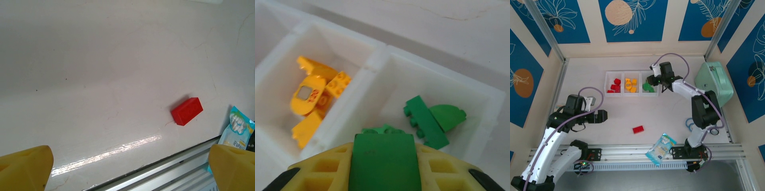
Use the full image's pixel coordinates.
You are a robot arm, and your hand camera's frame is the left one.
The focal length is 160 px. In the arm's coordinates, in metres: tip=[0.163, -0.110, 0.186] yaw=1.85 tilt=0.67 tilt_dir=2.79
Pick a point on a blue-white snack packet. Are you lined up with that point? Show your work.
Blue-white snack packet: at (238, 127)
Going straight down, the gripper lands at: (84, 125)
Error right in the image ≈ 0.377 m
Error up in the image ≈ -0.028 m
Image right, in the arm's axes = (cos(yaw), sin(yaw)) = (cos(1.85), sin(1.85)) = (-0.276, 0.961)
Image up, in the arm's axes = (-sin(yaw), cos(yaw)) = (-0.961, -0.276)
Move = error right · image right + error up · image up = 0.377 · (-0.276, 0.961) + (-0.028) · (-0.961, -0.276) = (-0.077, 0.370) m
Goal = tip + move = (0.163, -0.110) + (-0.077, 0.370) = (0.086, 0.260) m
Length of the move = √((-0.077)² + 0.370²) = 0.378 m
Lined up (within 0.02 m)? 0.378 ≥ 0.02, so no
